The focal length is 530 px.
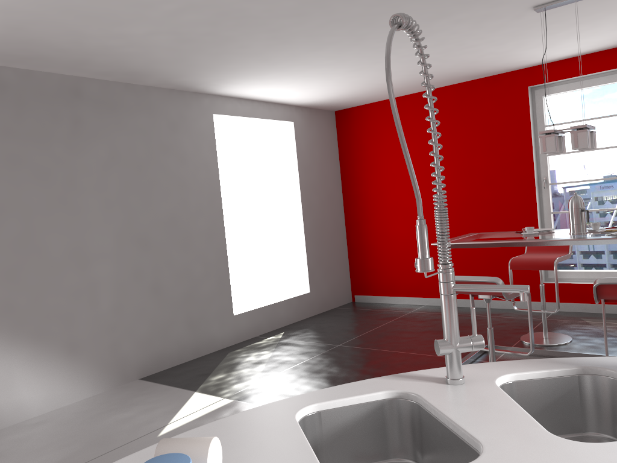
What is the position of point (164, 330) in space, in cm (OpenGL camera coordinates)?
(-133, -91, -491)

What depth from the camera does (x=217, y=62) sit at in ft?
14.3

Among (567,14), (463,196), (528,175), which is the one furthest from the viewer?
(463,196)

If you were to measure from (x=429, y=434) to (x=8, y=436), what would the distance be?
11.4 feet

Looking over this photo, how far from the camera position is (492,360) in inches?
134

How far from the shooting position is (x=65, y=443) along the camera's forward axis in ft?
11.3

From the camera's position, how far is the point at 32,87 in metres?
4.07

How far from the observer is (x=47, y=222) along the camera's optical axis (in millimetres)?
4121

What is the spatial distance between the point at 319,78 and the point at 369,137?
1.84 meters

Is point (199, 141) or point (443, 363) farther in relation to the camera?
point (199, 141)

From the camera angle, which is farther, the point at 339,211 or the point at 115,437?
the point at 339,211

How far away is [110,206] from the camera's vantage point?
4.54 metres

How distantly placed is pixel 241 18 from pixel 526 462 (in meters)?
3.14

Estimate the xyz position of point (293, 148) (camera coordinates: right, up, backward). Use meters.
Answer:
(-0.19, 1.02, -6.56)

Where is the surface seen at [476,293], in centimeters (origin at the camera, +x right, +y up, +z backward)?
(103, -38, -327)

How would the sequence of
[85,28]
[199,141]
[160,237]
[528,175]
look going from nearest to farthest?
1. [85,28]
2. [160,237]
3. [199,141]
4. [528,175]

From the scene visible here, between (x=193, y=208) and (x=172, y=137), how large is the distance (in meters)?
0.70

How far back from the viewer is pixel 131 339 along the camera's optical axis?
4643 mm

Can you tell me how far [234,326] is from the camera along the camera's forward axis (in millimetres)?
5602

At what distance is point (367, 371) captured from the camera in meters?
4.29

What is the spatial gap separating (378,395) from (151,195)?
3.92 metres

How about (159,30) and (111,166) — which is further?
(111,166)

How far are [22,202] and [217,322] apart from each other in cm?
219
